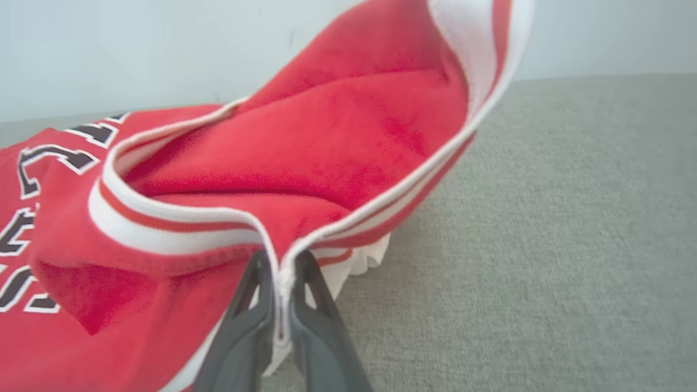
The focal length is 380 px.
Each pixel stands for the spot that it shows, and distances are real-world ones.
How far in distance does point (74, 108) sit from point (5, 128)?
0.578ft

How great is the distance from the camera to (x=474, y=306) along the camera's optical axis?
6.45 inches

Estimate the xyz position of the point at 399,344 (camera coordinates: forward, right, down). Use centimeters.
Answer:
(15.3, 2.0, 6.0)

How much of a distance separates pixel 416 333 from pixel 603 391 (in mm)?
66

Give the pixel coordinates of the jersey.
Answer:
(296, 145)

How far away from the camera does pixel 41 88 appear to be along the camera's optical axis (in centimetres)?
49.1

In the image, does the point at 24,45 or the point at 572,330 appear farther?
the point at 24,45

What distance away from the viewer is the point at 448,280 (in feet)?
0.570

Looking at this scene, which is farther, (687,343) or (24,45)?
(24,45)

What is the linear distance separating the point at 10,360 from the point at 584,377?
0.225 m

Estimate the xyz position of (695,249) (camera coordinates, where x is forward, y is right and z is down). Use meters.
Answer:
(0.185, 0.156, 0.024)

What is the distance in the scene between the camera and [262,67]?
0.466 metres

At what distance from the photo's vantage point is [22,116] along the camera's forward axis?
1.712ft

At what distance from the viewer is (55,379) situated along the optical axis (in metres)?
0.123

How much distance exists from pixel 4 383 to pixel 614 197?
0.296 m

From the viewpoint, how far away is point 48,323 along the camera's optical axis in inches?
5.48

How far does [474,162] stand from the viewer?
237 millimetres

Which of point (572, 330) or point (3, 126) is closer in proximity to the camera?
point (572, 330)
